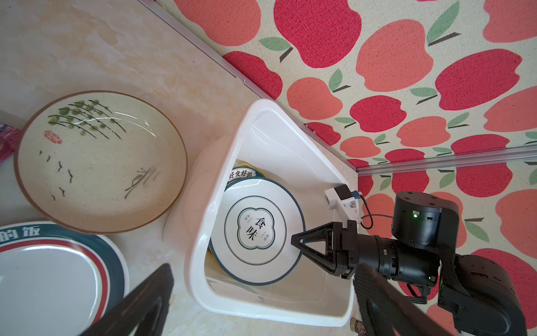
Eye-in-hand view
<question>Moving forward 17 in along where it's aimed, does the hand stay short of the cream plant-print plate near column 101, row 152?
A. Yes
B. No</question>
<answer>B. No</answer>
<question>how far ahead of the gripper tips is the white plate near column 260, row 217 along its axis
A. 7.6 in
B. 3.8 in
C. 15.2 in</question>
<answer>A. 7.6 in</answer>
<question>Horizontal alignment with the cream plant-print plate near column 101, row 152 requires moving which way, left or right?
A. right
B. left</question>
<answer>B. left</answer>
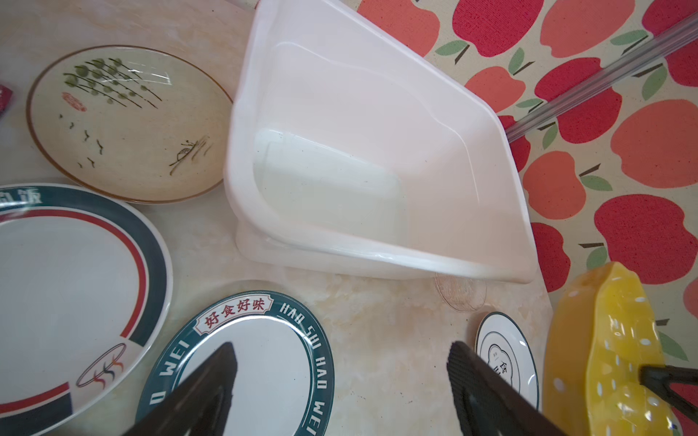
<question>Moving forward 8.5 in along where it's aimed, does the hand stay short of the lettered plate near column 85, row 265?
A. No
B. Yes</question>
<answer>A. No</answer>
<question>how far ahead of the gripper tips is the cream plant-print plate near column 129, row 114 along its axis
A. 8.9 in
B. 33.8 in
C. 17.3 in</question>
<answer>A. 8.9 in</answer>
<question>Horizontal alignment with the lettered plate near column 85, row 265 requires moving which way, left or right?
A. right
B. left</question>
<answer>B. left</answer>
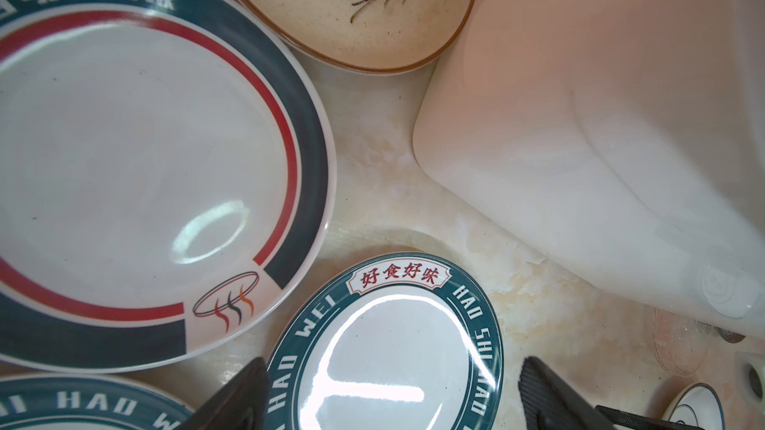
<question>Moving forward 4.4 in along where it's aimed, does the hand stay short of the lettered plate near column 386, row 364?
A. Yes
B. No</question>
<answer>B. No</answer>
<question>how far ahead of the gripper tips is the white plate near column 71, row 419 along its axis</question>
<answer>0.5 in</answer>
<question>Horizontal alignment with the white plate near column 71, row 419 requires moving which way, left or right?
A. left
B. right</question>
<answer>A. left</answer>
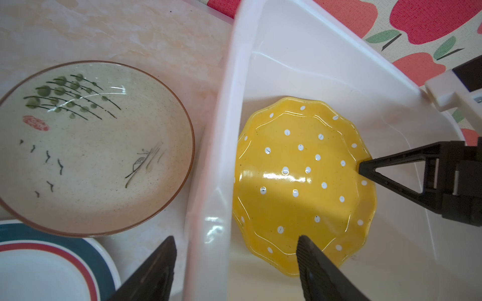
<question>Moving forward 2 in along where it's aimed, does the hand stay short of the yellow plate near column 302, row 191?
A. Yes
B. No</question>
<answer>A. Yes</answer>
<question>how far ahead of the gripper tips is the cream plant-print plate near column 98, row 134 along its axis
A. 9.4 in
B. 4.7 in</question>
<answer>B. 4.7 in</answer>
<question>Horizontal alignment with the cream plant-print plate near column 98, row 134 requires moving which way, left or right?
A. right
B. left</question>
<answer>B. left</answer>
